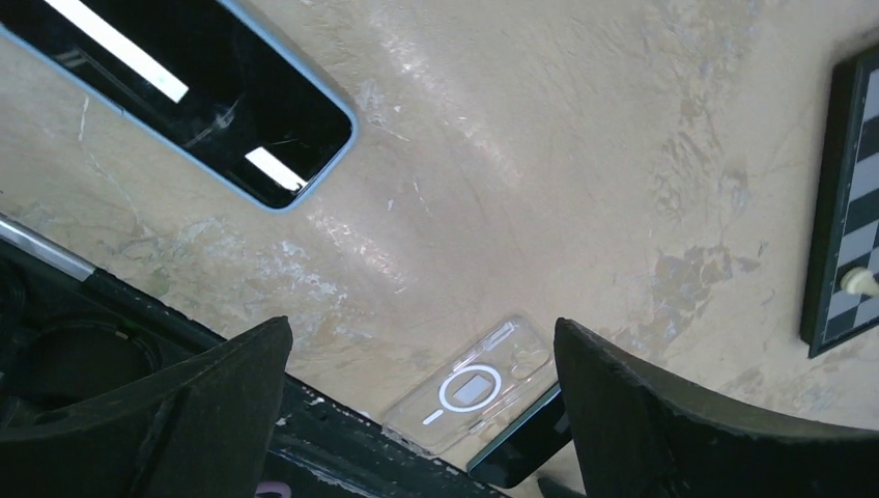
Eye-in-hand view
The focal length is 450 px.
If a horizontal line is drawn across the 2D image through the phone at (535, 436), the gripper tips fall above it.
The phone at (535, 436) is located 13 inches from the end effector's fingertips.
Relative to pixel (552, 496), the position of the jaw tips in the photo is higher.
